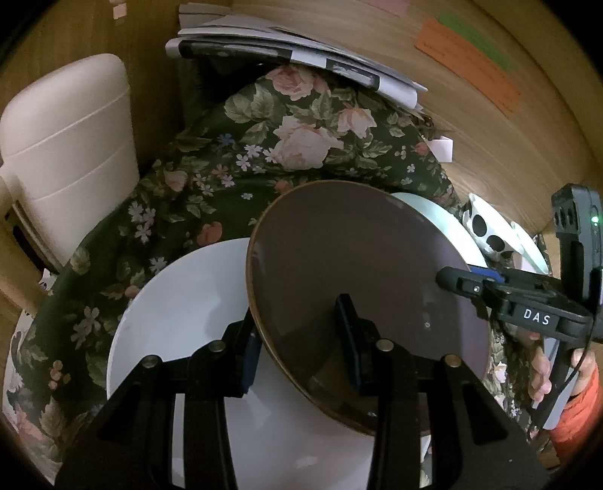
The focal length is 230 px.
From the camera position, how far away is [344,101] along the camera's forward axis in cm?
17.0

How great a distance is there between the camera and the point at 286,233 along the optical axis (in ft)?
0.480

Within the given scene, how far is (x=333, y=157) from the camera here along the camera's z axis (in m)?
0.203

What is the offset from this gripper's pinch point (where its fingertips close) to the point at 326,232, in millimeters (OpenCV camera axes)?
(18, -42, 35)

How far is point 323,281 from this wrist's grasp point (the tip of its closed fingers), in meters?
0.021

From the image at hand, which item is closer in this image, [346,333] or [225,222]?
[346,333]

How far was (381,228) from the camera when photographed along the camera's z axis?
18.8 centimetres

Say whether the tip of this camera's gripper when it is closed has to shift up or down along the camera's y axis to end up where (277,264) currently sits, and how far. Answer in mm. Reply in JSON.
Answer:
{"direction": "up", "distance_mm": 23}

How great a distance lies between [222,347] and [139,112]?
7.67 inches

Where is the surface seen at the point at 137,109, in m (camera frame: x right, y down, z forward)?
(-0.137, -0.112, 0.134)

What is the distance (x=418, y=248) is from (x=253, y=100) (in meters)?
0.186

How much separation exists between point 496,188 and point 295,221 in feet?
1.420

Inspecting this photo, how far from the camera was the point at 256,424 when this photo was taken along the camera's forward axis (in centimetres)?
9.8

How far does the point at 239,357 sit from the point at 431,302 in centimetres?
14.8

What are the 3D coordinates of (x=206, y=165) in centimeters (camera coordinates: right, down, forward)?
(-8.8, -7.2, 19.6)

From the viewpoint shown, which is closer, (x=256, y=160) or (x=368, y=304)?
(x=368, y=304)

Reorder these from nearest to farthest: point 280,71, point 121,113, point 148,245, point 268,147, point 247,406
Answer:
point 121,113 < point 247,406 < point 148,245 < point 280,71 < point 268,147

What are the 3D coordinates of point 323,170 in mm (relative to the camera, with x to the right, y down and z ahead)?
(21, -70, 217)

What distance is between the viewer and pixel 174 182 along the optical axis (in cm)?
15.7

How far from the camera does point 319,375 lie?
8.9cm

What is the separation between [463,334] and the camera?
0.137 m

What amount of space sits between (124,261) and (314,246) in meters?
0.121

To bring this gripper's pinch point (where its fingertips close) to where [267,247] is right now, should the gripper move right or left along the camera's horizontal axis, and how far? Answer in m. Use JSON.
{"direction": "left", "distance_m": 0.019}

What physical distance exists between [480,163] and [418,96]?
17.0 centimetres

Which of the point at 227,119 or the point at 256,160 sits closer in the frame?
the point at 227,119

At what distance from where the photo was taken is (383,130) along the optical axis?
191mm

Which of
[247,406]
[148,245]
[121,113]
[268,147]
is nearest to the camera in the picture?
[121,113]
